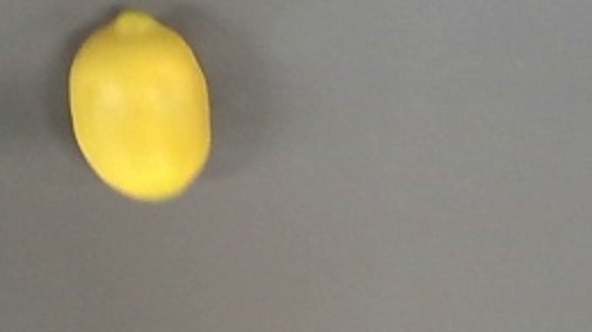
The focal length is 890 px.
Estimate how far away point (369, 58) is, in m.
0.444
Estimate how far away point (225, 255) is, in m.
0.480
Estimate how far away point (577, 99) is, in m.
0.452
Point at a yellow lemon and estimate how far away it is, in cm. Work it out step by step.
Pixel: (138, 83)
Endpoints: (139, 12), (139, 198)
Size in pixels = 198 - 12 = 186 px
Physical size: about 8.6 cm
Distance = focal length * physical size / size in pixels = 890 * 8.6 / 186 = 41.2 cm
